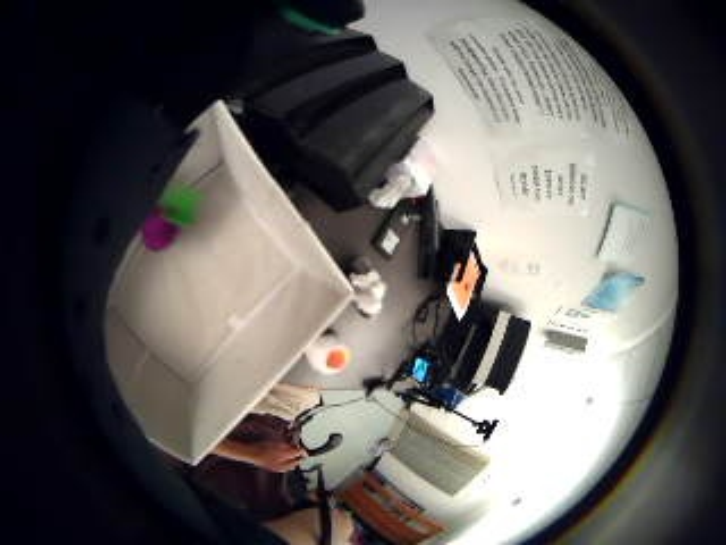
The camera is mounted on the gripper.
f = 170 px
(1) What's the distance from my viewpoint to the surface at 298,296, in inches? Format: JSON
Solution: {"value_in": 9.7}
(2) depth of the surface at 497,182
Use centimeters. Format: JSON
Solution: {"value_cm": 38.3}
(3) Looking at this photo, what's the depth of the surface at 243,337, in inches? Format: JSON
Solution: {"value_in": 8.8}
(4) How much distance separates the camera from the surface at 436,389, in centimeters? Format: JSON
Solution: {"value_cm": 68.2}
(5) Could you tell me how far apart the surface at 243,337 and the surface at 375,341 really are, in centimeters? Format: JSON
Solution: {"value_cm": 35.9}
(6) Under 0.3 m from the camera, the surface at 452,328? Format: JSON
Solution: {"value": false}
